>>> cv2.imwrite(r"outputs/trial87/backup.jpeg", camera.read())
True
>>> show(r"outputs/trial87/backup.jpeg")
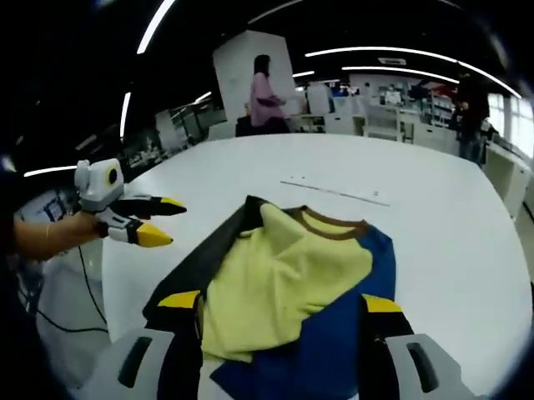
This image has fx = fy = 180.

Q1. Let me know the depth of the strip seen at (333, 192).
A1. 15.4 inches or so.

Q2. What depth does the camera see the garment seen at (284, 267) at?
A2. Depth: 7.5 inches.

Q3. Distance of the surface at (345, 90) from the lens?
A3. I'd say 134.4 inches.

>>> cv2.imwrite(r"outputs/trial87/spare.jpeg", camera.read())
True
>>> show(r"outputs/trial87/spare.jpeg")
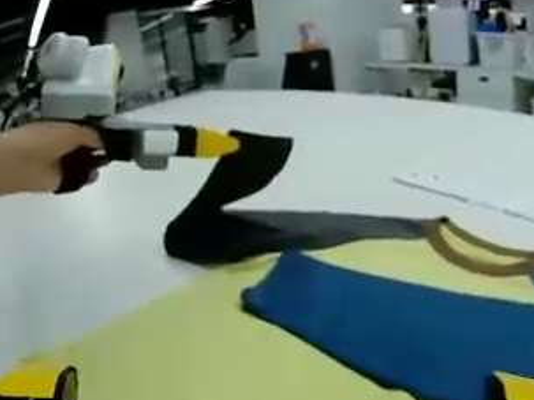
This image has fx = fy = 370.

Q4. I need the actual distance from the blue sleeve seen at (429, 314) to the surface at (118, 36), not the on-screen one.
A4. It comes to 208.4 inches.

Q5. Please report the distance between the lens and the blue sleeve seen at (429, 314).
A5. Depth: 10.2 inches.

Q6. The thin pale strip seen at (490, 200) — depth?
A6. Approximately 16.7 inches.

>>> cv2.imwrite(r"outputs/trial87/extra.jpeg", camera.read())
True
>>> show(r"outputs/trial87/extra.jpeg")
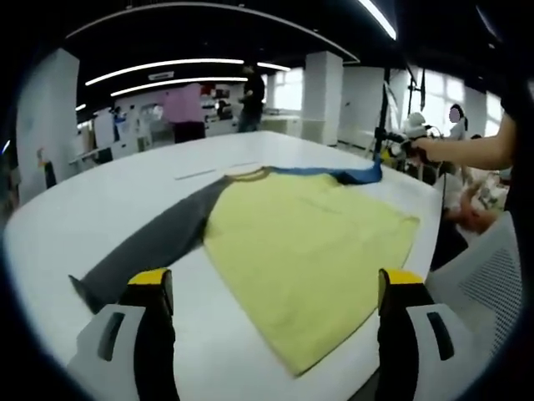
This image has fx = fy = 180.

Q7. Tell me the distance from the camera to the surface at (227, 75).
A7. It's roughly 197.1 inches from the lens.

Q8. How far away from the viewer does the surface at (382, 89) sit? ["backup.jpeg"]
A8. Estimated at 148.2 inches.

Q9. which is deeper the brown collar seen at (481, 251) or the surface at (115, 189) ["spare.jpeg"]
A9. The surface at (115, 189) sits farther back.

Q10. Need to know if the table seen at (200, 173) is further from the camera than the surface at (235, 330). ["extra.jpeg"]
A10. Yep.

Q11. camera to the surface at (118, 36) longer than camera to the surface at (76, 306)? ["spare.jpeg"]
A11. Yep.

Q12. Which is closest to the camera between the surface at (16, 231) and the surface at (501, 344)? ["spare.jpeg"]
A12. The surface at (501, 344) is in front.

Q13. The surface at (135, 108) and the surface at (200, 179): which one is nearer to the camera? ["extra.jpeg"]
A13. Should be the surface at (200, 179).

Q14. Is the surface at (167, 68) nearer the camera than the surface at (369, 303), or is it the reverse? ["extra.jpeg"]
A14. Looks like the surface at (369, 303).

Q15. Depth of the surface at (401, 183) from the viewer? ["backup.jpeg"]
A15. Somewhere near 14.6 inches.

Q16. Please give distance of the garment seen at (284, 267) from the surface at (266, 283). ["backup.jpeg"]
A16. Roughly 2.0 inches in a straight line.

